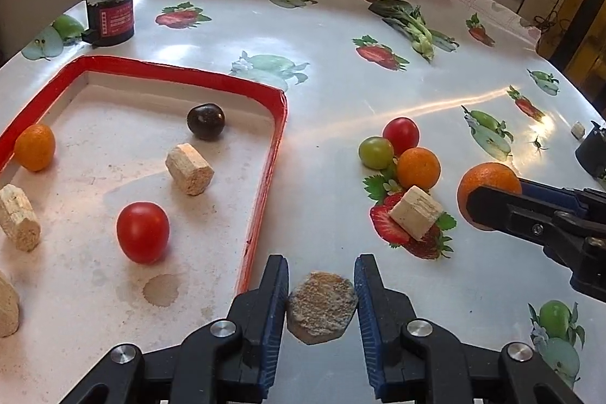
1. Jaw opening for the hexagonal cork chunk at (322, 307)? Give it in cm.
2.3
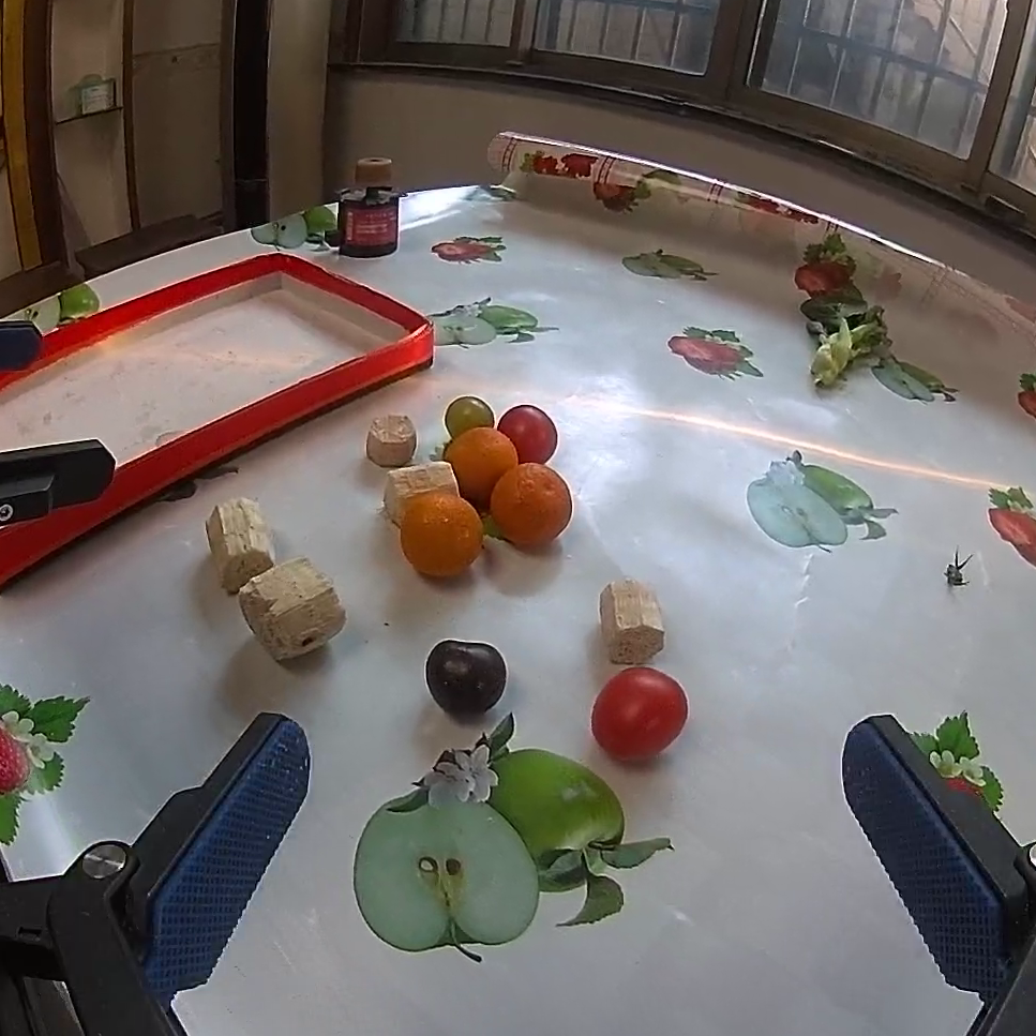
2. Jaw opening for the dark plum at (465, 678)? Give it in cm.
2.8
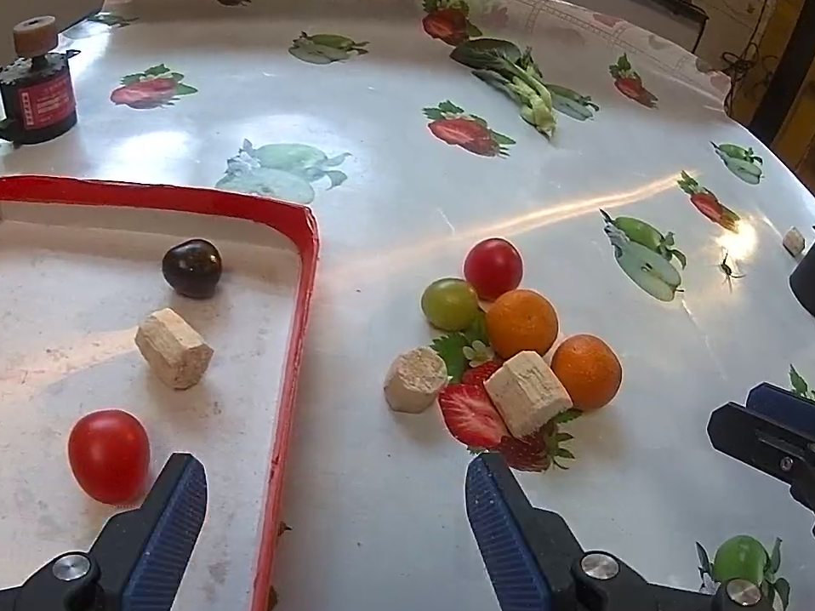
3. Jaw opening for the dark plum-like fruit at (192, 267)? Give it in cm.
2.9
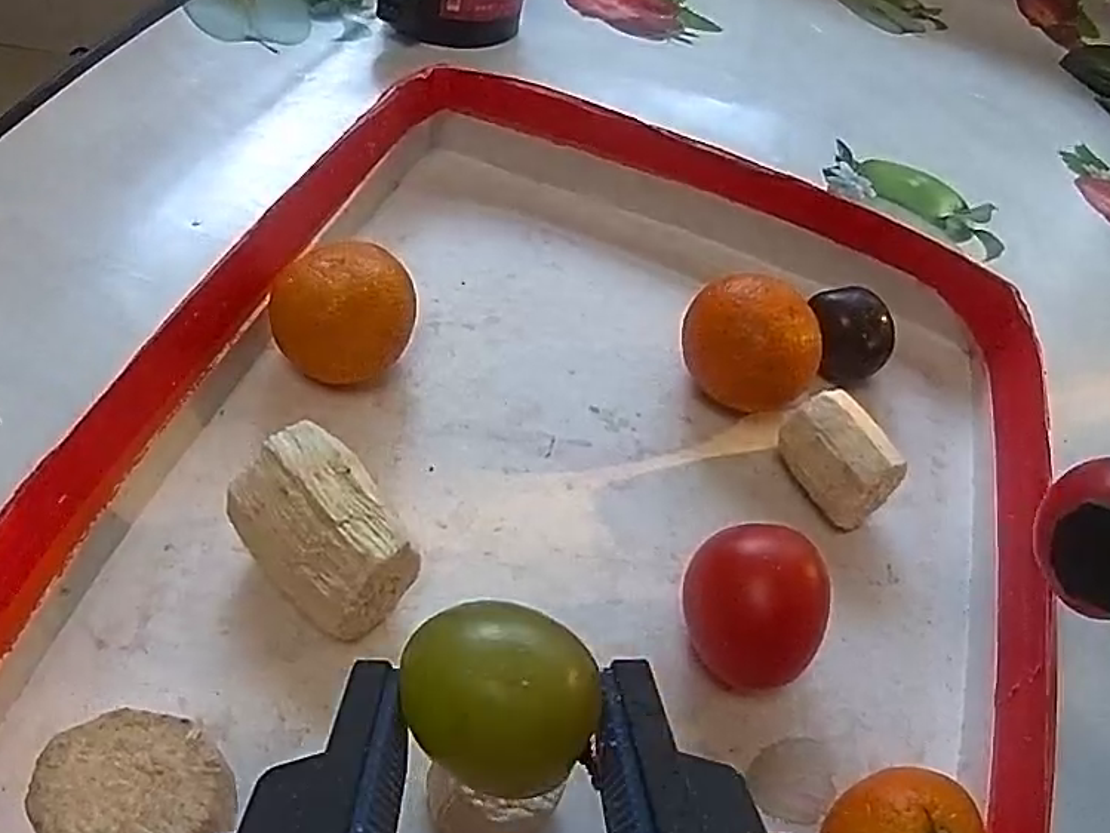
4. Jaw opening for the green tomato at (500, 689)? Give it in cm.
2.7
